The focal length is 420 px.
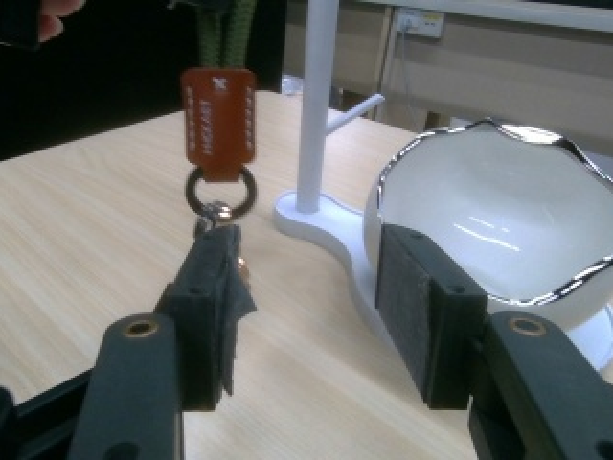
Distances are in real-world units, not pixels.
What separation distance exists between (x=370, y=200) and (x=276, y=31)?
3.907 ft

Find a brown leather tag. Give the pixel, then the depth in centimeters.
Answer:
(219,119), 13.7 centimeters

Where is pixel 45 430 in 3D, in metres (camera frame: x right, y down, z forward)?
(-0.038, 0.029, 0.058)

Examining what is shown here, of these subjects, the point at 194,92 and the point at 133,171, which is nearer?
the point at 194,92

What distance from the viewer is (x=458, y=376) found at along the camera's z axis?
0.077 m

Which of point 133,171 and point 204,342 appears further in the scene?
point 133,171

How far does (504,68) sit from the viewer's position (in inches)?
56.45

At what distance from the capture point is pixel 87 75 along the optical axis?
658 millimetres

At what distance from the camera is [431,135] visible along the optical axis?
26.1cm

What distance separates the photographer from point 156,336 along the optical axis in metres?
0.063

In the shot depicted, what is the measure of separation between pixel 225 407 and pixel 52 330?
11.9 centimetres

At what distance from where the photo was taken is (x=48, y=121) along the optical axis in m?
0.634

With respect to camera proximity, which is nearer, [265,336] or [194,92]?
[194,92]

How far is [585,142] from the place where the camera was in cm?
139.9

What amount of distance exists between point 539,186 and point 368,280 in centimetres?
11.5

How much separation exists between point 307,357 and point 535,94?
1.483m

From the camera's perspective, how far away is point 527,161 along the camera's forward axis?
0.254m

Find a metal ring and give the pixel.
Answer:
(221, 192)

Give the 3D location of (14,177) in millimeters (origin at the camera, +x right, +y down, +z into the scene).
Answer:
(-283, -51, 379)
